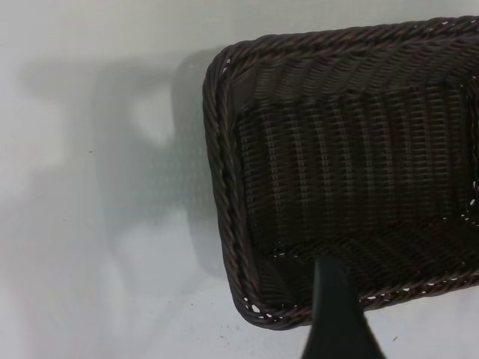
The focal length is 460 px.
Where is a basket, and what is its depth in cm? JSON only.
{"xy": [341, 131], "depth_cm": 41.9}
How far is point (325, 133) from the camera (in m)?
0.416
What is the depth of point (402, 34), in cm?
32.5
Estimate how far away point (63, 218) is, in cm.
37.8
